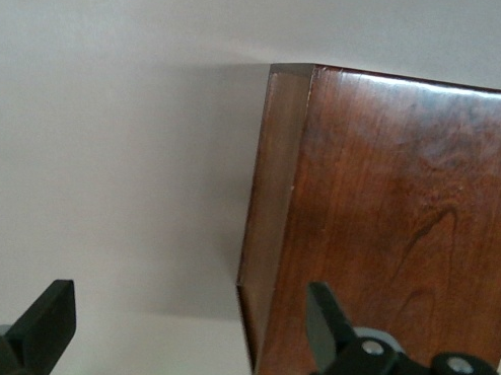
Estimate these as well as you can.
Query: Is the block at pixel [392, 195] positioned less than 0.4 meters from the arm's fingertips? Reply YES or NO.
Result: YES
